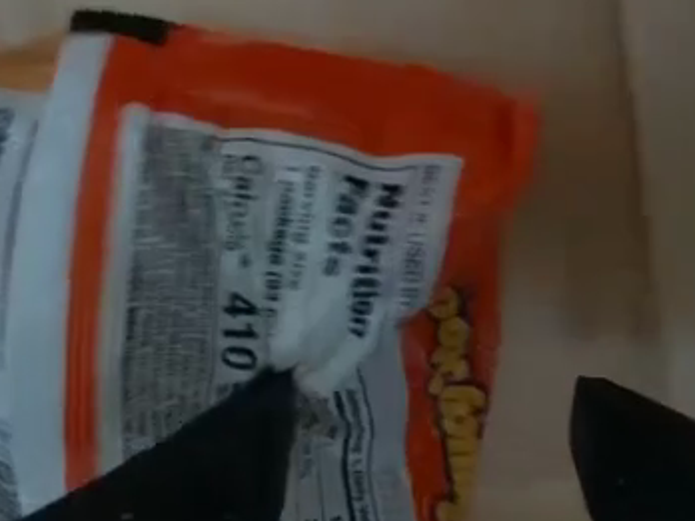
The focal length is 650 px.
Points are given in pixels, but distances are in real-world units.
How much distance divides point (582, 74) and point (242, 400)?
0.076 metres

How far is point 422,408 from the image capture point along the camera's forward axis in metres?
0.098

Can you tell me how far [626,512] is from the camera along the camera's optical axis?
0.081 metres

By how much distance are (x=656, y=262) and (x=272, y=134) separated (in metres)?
0.073

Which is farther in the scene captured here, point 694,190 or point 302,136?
point 694,190

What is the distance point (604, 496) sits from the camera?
3.44 inches

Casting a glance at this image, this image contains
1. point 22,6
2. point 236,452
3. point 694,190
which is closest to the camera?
point 236,452

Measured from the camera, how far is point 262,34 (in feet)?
0.389

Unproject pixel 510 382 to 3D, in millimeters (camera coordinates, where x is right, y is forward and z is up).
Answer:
(33, 130, -25)

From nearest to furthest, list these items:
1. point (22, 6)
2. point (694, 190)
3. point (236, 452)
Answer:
1. point (236, 452)
2. point (694, 190)
3. point (22, 6)

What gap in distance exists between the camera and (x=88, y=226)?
0.089 m

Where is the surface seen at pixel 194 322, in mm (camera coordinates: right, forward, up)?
(-22, 92, -9)

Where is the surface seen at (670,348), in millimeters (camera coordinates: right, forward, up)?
(61, 119, -17)

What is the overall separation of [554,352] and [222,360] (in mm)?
67

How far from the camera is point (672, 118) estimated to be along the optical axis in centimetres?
10.6

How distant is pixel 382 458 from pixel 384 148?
4.7 centimetres

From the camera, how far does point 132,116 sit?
3.49 inches

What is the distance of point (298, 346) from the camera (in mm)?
91

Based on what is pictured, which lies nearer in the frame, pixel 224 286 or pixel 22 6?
pixel 224 286

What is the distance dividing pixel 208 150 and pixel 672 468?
70 mm

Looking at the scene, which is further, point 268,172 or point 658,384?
point 658,384

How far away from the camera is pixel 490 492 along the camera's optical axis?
141 mm

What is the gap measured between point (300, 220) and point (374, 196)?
1.0cm
